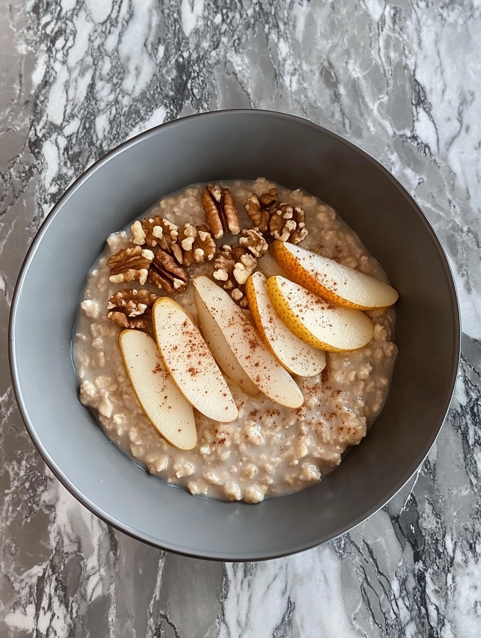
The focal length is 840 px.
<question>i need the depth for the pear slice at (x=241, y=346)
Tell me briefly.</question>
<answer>From the viewpoint of this photo, the pear slice at (x=241, y=346) is 0.361 metres away.</answer>
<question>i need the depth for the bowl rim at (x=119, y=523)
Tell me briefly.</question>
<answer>From the viewpoint of this photo, the bowl rim at (x=119, y=523) is 0.325 metres away.</answer>
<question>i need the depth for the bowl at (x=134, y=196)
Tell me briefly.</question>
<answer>From the viewpoint of this photo, the bowl at (x=134, y=196) is 0.362 metres away.</answer>
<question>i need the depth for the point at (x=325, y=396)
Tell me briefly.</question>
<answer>From the viewpoint of this photo, the point at (x=325, y=396) is 0.360 metres away.</answer>
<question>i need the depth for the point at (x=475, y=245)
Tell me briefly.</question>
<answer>From the viewpoint of this photo, the point at (x=475, y=245) is 0.381 metres away.</answer>
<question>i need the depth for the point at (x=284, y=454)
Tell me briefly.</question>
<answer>From the viewpoint of this photo, the point at (x=284, y=454) is 0.354 metres away.</answer>
